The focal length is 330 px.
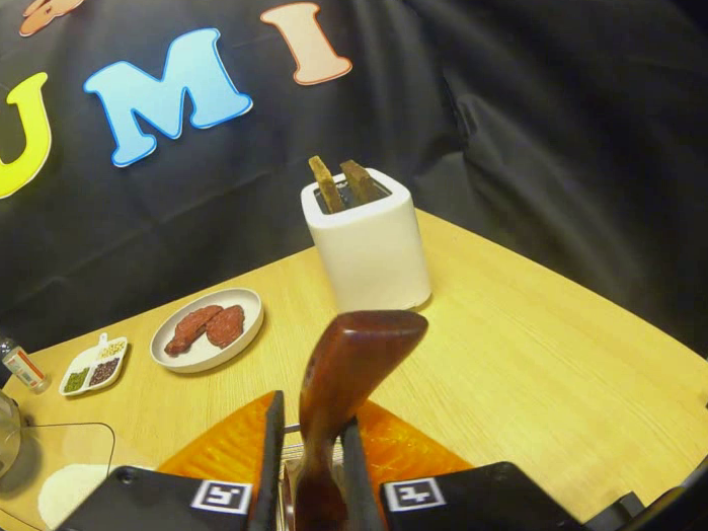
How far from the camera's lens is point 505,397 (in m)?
0.25

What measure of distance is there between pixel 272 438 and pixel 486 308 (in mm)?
320

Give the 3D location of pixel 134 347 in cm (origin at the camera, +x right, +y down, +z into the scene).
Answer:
(-40.0, 17.8, 48.5)

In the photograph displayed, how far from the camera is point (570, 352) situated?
0.26m

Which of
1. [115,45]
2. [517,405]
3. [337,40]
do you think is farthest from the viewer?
[337,40]

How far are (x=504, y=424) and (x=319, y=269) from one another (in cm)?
43.9

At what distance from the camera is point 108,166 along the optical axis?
0.57 meters

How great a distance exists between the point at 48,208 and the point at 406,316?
0.88 metres

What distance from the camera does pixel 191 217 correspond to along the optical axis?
698 mm

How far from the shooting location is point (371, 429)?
0.11m

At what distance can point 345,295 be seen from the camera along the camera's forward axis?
0.38m

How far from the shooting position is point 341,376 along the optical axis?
96 millimetres

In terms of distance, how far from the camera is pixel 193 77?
0.59 m

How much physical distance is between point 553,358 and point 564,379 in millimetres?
32

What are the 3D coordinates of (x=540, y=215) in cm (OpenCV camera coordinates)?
(46.5, -13.3, 69.7)

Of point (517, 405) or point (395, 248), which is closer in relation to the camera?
point (517, 405)

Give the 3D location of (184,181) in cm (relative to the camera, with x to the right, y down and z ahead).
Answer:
(-39.2, -22.5, 66.7)

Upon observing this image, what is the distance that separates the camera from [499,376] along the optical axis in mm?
271

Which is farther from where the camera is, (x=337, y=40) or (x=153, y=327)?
(x=337, y=40)

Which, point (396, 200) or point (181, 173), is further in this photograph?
point (181, 173)

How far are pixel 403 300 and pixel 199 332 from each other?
0.33 m

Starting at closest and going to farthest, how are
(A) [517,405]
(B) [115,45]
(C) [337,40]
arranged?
(A) [517,405] < (B) [115,45] < (C) [337,40]

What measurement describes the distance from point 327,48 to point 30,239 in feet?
3.24
